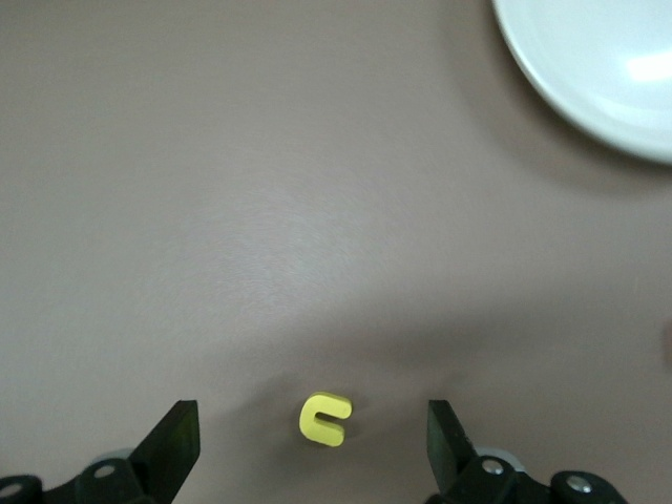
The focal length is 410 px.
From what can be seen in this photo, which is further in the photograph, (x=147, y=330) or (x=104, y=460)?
(x=147, y=330)

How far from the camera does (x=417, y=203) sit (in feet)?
0.73

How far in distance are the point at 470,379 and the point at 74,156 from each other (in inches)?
9.85

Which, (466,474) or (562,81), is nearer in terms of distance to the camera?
(466,474)

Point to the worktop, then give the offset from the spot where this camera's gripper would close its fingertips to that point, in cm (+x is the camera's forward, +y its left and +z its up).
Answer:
(263, 188), offset (5.9, 3.2, 10.0)

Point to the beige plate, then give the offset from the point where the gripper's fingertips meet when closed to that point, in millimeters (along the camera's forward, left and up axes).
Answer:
[599, 72], offset (57, -153, 163)

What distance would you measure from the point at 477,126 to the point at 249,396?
0.19 m

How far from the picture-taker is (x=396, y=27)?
9.05 inches

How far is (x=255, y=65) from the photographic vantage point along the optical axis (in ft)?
0.75

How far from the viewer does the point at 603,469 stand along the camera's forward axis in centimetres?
20.9

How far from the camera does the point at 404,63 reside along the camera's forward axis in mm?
228

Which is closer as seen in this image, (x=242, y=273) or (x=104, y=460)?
(x=104, y=460)

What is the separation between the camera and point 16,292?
0.22m

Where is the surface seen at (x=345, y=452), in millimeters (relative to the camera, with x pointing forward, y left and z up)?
(212, -3, -102)

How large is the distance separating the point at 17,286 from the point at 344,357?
0.604 ft

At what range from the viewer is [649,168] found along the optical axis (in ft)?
0.73

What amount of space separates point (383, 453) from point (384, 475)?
0.01 m

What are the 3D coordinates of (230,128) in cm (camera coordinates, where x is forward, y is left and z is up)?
(22.7, 6.1, 7.1)

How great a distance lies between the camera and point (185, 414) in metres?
0.14
